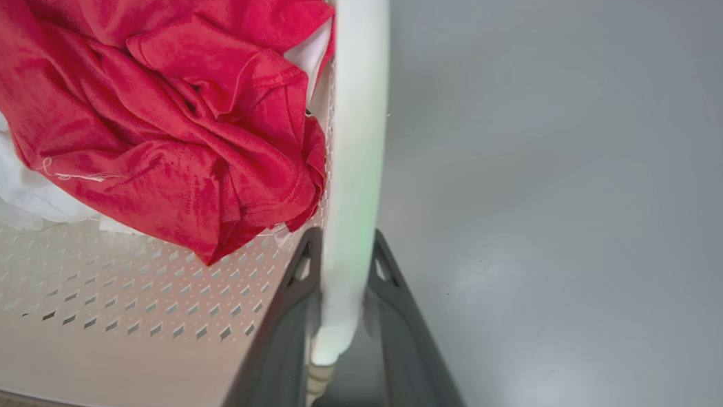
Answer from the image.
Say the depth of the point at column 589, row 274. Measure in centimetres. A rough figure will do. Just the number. 36
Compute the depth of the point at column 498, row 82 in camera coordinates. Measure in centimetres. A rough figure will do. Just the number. 31
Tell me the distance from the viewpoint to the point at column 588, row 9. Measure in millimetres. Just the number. 290
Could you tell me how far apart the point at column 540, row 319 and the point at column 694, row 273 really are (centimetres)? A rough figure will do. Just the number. 16
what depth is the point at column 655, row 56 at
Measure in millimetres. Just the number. 297
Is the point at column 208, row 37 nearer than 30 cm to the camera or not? Yes.
